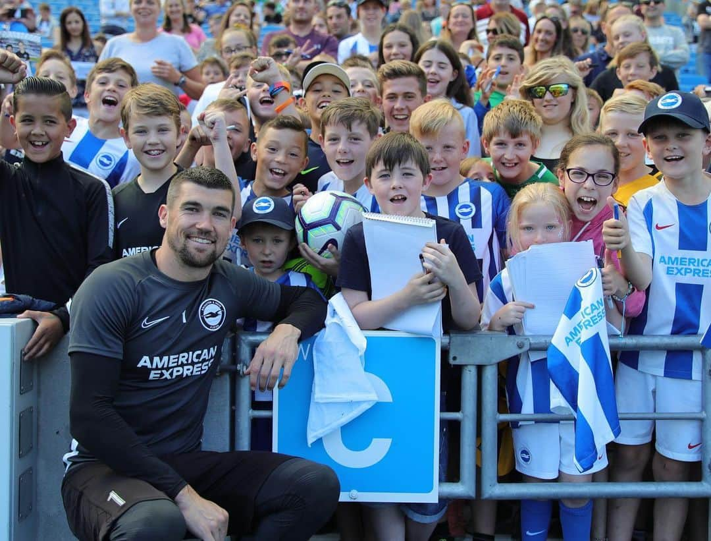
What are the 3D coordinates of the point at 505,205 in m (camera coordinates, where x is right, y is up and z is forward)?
(0.82, 0.35, 4.56)

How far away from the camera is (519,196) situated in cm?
412

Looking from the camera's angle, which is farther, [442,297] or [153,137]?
[153,137]

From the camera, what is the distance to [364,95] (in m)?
6.20

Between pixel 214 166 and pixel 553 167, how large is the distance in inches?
87.1

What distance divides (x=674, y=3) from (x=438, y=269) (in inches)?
811

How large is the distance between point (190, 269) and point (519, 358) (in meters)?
1.57

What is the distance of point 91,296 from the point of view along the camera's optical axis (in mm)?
3357

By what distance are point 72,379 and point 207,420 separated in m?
0.70

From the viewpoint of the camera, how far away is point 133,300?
3.44 metres

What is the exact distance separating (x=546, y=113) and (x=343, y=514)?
3.06 metres

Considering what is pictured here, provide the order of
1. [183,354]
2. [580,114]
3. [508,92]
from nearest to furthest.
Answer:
[183,354] → [580,114] → [508,92]

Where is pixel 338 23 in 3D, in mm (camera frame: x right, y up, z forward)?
(-200, 2829, 9555)

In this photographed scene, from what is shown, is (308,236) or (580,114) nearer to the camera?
(308,236)

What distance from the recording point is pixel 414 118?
479 cm

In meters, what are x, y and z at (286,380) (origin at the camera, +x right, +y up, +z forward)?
(-0.30, -0.47, 3.59)

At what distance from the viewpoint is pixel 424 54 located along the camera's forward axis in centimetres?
652

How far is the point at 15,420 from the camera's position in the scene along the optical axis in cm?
351

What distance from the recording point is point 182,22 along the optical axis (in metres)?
10.6

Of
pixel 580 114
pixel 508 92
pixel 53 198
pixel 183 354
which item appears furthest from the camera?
pixel 508 92

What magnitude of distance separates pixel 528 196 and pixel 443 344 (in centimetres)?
89

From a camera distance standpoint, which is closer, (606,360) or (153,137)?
(606,360)

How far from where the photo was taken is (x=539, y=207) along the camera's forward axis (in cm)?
402
